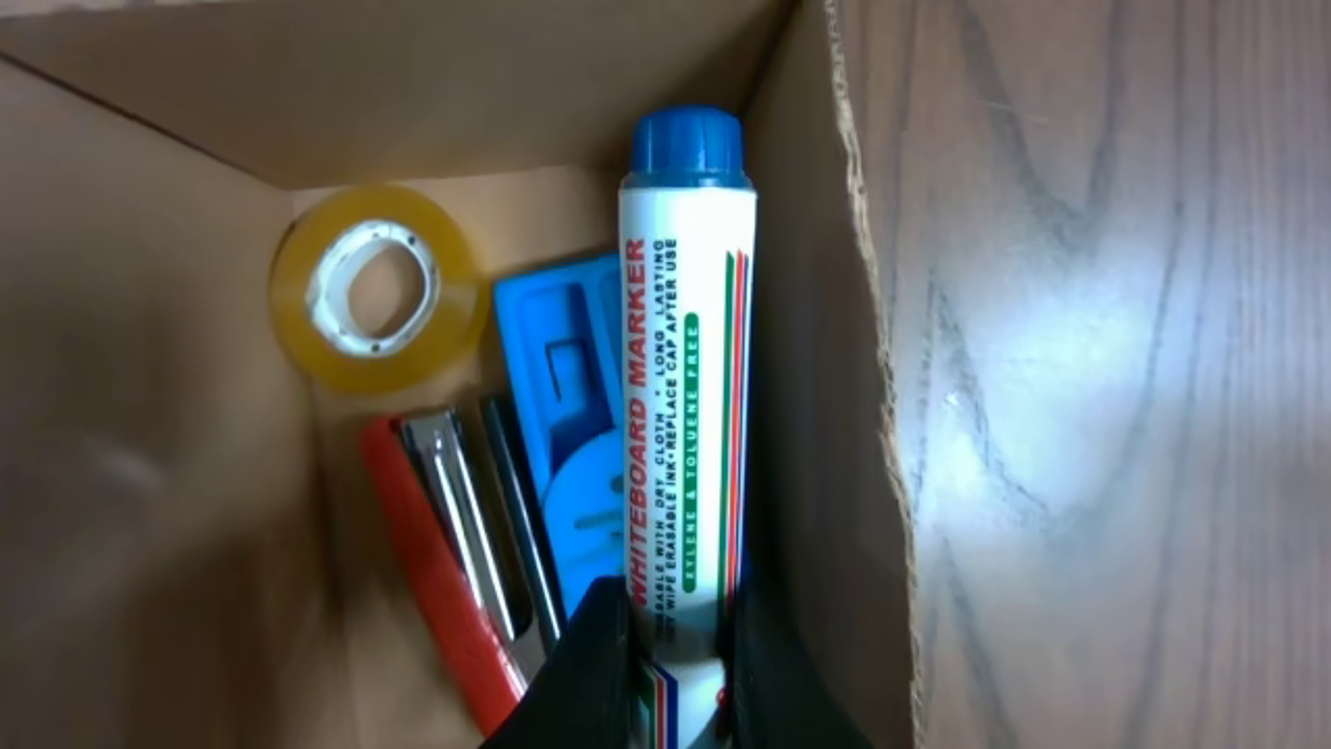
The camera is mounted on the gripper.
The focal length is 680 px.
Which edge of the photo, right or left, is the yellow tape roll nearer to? left
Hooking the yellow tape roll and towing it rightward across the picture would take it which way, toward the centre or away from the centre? toward the centre
